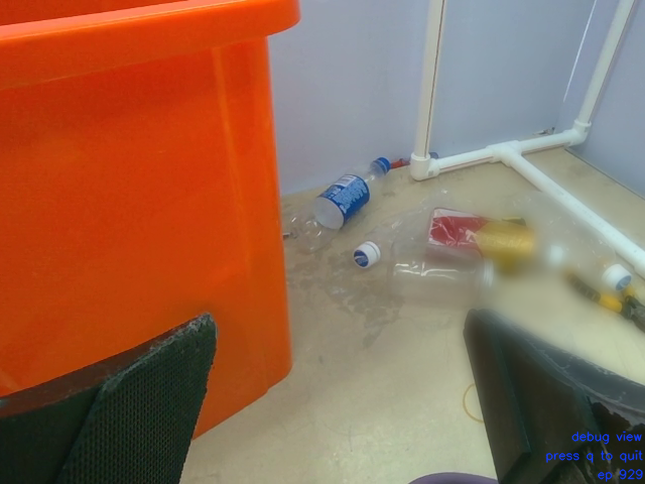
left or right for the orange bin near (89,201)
left
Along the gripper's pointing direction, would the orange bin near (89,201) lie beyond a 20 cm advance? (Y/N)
N
